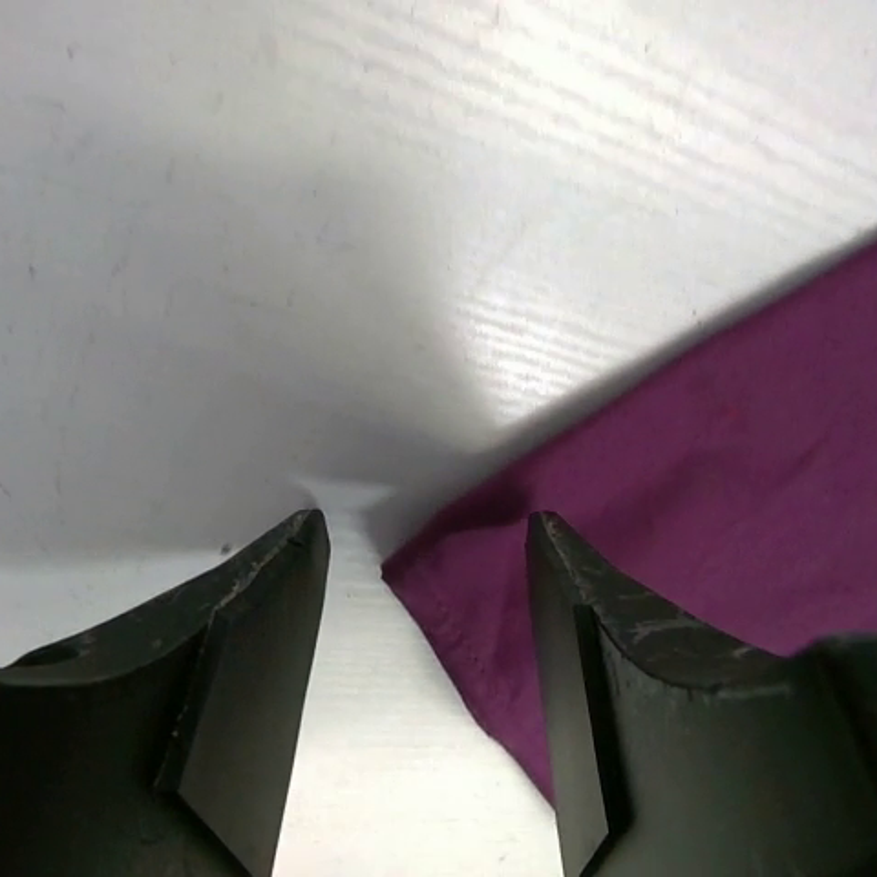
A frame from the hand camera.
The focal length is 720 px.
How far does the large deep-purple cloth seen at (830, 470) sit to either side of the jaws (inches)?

right: 4.0 inches

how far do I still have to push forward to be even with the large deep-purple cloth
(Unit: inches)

around 1.1 inches

